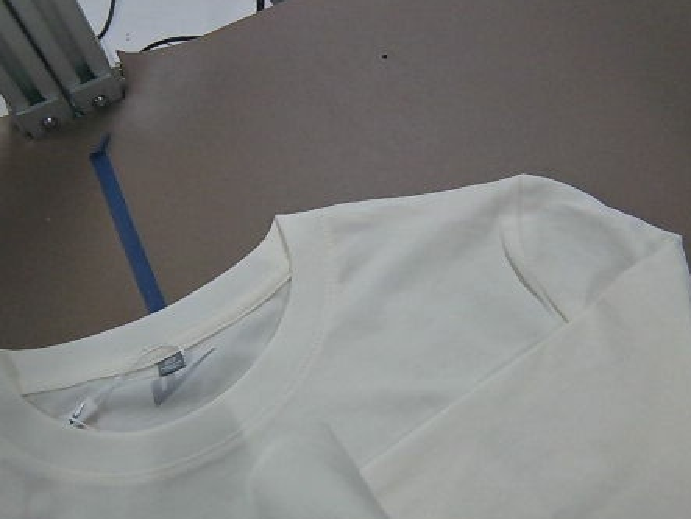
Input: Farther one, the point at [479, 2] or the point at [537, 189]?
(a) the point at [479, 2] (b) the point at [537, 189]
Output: (a)
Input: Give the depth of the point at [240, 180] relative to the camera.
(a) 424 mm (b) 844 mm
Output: (a)
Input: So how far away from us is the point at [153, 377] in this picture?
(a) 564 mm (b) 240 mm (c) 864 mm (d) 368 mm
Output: (d)
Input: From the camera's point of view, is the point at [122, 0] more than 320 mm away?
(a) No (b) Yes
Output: (b)
